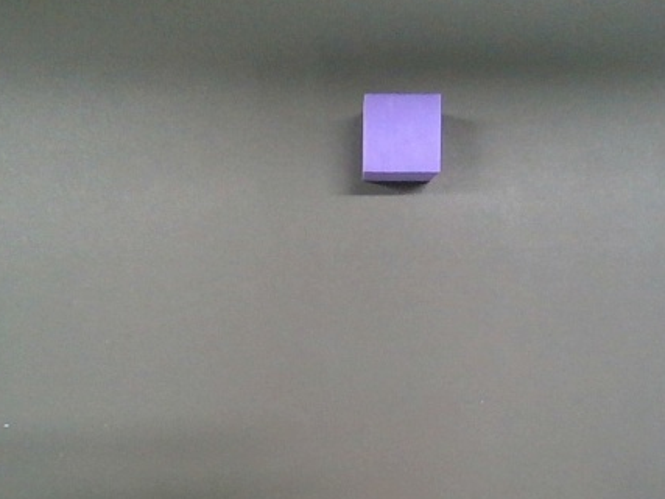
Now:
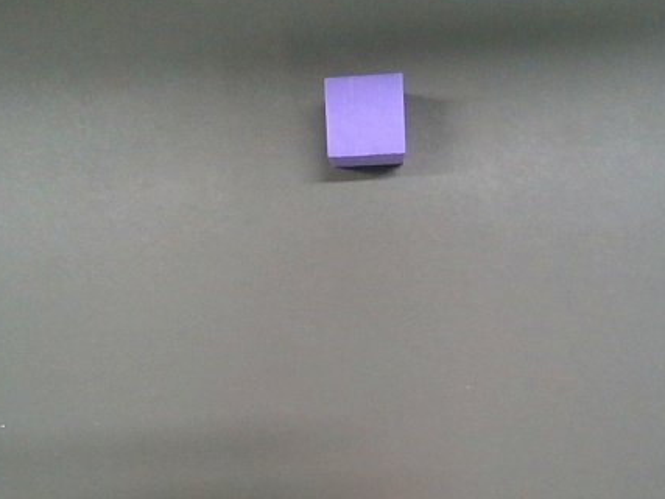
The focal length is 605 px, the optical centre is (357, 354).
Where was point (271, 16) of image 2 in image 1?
[307, 28]
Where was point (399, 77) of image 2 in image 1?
[437, 97]
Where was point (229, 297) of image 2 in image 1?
[250, 303]
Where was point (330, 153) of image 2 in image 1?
[366, 168]
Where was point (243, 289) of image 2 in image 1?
[265, 296]
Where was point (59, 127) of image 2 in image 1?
[84, 124]
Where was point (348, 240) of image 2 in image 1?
[372, 253]
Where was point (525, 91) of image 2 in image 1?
[551, 117]
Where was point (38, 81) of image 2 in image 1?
[64, 77]
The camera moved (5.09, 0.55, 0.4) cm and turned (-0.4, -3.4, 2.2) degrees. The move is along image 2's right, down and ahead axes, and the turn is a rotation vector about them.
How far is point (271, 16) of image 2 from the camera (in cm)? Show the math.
In image 1: (307, 28)
Lens distortion: small
Without the rotation = (307, 28) rotated by (0.4, 3.4, -2.2) degrees = (330, 25)
Shift in x = 330 - 271 = 59 px
Pixels from centre = 330 - 357 = -27 px
Depth = (focal length * move right - pixels from centre * move ahead) / shift = (605 * 5.09 - (-27) * 0.4) / 59 = (3079.45 - (-10.8)) / 59 = 3090.25 / 59 = 52.4 cm
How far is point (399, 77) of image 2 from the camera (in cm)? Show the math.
In image 1: (437, 97)
Lens distortion: small
Without the rotation = (437, 97) rotated by (0.4, 3.4, -2.2) degrees = (464, 86)
Shift in x = 464 - 399 = 65 px
Pixels from centre = 464 - 357 = 107 px
Depth = (focal length * move right - pixels from centre * move ahead) / shift = (605 * 5.09 - 107 * 0.4) / 65 = (3079.45 - 42.8) / 65 = 3036.65 / 65 = 46.7 cm
